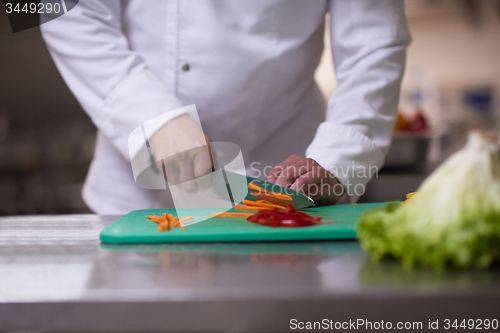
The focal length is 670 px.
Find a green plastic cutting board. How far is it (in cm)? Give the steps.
Location: (236, 227)
Edge pixels: (102, 233), (384, 203)
Span in pixels = sqrt((384 - 102)**2 + (233 - 203)**2) = 284 px
Actual span ~ 41.0 cm
Depth = focal length * actual span / span in pixels = 670 * 41.0 / 284 = 96.7 cm
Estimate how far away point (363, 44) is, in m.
1.24
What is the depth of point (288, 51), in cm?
126.9
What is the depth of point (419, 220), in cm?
79.0
